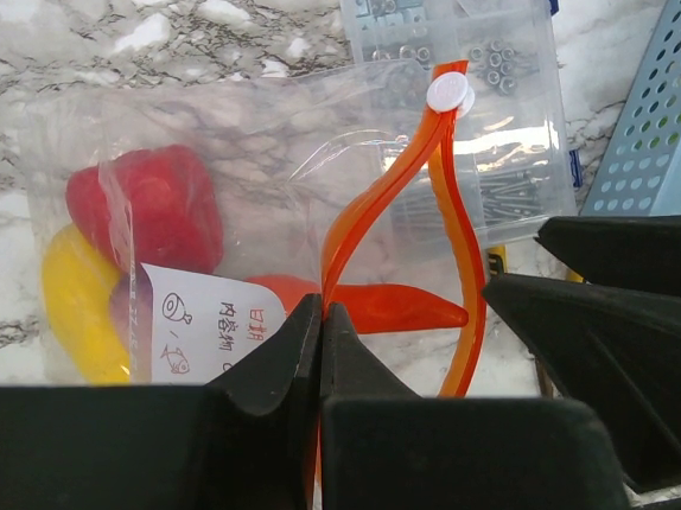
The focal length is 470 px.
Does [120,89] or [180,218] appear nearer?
[180,218]

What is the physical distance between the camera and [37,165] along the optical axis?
0.311 meters

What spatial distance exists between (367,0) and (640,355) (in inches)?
11.28

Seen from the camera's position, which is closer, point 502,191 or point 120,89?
point 120,89

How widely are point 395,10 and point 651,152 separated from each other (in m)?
0.199

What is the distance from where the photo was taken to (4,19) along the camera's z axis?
300mm

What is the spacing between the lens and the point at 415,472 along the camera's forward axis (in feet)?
0.096

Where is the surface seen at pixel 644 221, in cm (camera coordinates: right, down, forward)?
(11.7, -1.3, 17.7)

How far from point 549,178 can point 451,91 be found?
0.204 meters

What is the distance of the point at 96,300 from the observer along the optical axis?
0.271 metres

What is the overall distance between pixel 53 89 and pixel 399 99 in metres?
0.236

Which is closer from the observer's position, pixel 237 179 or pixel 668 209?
pixel 237 179

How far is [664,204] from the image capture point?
0.372 m

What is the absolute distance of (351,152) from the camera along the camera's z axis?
0.338 metres

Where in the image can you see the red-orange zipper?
[457,202]

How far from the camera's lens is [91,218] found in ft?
0.844

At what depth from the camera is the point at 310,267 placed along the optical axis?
0.342 metres

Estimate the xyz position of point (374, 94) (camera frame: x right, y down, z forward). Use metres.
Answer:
(0.024, -0.115, 0.333)
